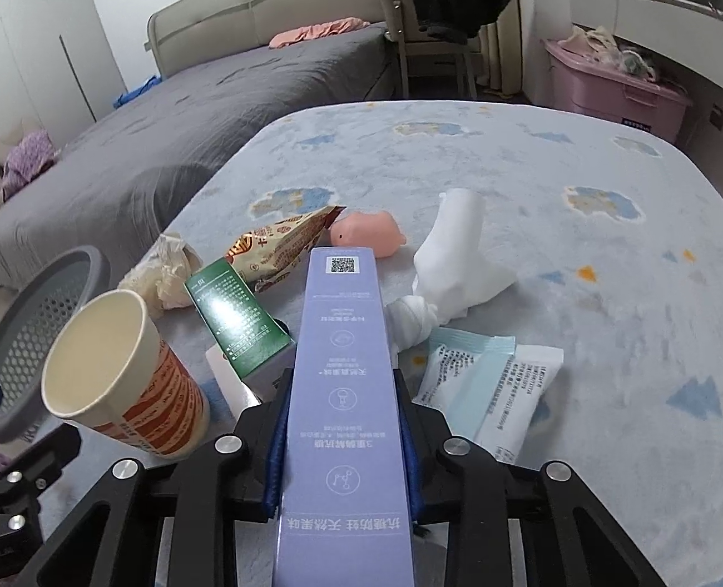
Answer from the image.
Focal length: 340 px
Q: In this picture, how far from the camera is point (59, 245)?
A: 516 millimetres
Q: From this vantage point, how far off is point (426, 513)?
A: 62 millimetres
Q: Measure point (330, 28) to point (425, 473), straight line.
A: 2080 millimetres
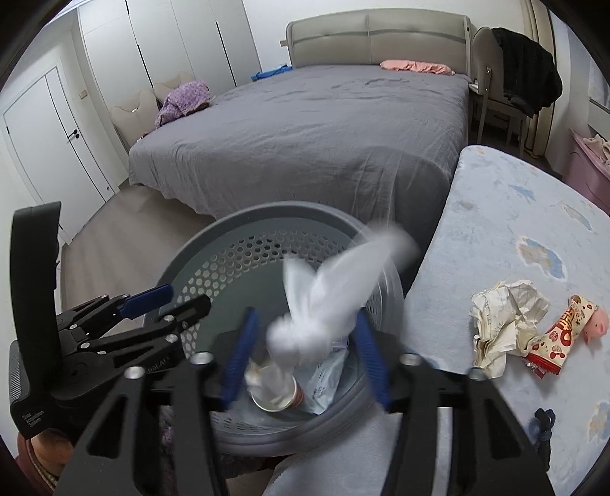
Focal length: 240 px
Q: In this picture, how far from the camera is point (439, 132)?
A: 333 millimetres
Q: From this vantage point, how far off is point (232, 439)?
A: 119 millimetres
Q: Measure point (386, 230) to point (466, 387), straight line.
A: 289 millimetres
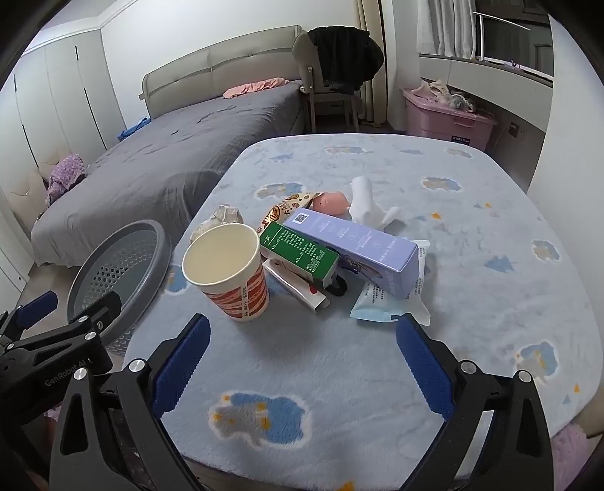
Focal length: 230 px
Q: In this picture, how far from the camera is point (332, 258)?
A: 213 millimetres
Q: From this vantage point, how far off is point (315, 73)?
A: 1188 millimetres
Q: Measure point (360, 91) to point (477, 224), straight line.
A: 1949 millimetres
